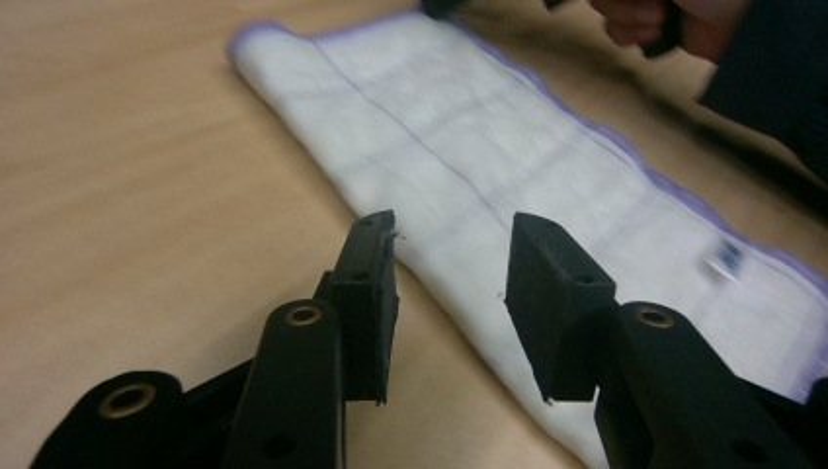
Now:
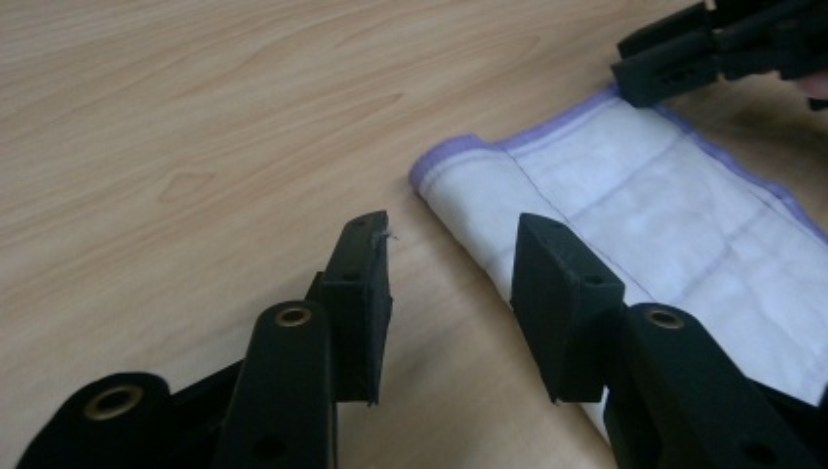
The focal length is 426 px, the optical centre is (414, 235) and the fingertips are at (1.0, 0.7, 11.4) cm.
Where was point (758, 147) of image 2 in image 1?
[530, 52]
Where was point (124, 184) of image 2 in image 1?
out of view
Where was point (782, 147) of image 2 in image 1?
[548, 52]
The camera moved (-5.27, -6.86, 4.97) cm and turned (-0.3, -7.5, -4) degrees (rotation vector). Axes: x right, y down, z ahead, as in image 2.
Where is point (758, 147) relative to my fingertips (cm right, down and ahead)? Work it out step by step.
Match in image 1: (530, 52)
Lens distortion: small
With the camera's turn undone = (530, 52) rotated by (0.3, 7.5, 4) degrees = (606, 51)
Parallax in x = 606 − 758 = -152 px
Pixels from centre = 606 − 414 = 192 px
Depth = (focal length × move right − pixels from centre × move ahead) ÷ parallax = (426 × (-5.27) − 192 × 4.97) ÷ (-152) = (-2245.02 − 954.24) ÷ (-152) = -3199.26 ÷ (-152) = 21.0 cm
Right of the camera ≈ 17.2 cm
Down from the camera ≈ -4.4 cm
Offset = (right, down, depth) − fingertips = (17.2, -4.4, 21.0) − (1.0, 0.7, 11.4) = (16.2, -5.1, 9.6) cm
Would closing now pinch that exact spot? no
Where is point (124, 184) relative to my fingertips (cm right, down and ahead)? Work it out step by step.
Match in image 1: out of view, so can't triangulate
Estimated depth ≈ 15.8 cm
Right of the camera = (x − centre x) × depth ÷ focal length = (124 − 414) × 15.8 ÷ 426 = -10.8 cm
Down from the camera = (y − centre y) × depth ÷ focal length = (184 − 235) × 15.8 ÷ 426 = -1.9 cm
Offset = (right, down, depth) − fingertips = (-10.8, -1.9, 15.8) − (1.0, 0.7, 11.4) = (-11.8, -2.6, 4.4) cm
Would closing now pinch that exact spot? no
